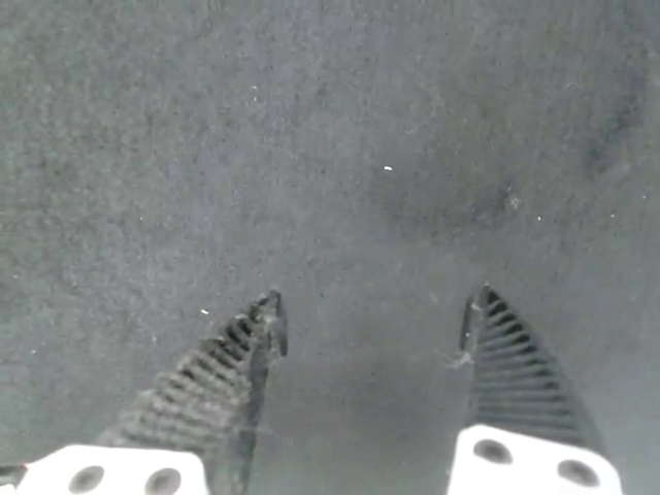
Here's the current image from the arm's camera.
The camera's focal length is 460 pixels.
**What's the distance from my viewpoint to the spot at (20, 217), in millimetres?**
Its depth is about 160 millimetres.

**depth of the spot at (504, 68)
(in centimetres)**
Around 15.6 centimetres.

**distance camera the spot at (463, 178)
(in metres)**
I'd say 0.165 metres.

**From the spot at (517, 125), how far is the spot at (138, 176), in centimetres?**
Estimated: 13.1 centimetres.

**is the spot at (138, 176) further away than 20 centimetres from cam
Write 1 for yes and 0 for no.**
0

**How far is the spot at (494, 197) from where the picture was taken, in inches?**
Roughly 6.6 inches.

